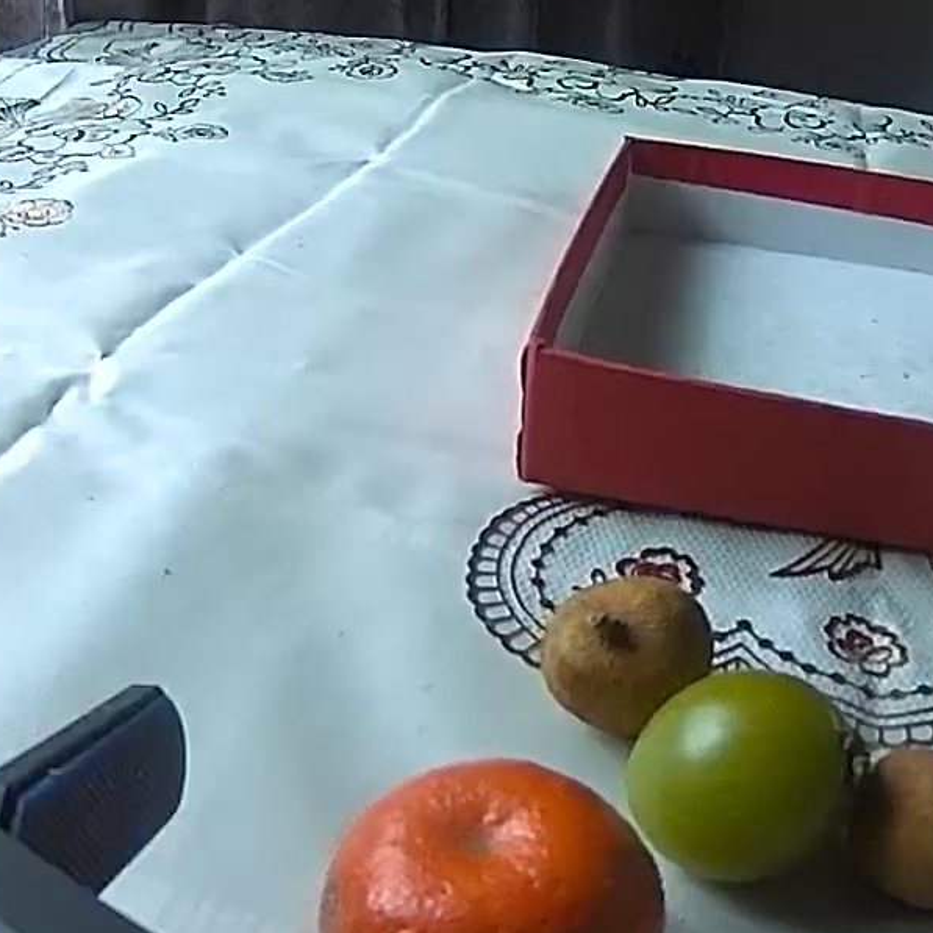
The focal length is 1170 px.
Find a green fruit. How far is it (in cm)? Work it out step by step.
Pixel: (738, 775)
Edges: (625, 777), (844, 777)
Apparent span = 844 - 625 = 219 px
Real span ≈ 3.3 cm
Depth = focal length · real span / apparent span = 1170 · 3.3 / 219 = 17.6 cm
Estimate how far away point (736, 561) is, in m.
0.25
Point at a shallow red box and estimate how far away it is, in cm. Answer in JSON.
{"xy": [885, 360], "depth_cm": 34.0}
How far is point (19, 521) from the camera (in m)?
0.23
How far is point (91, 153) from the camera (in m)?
0.45
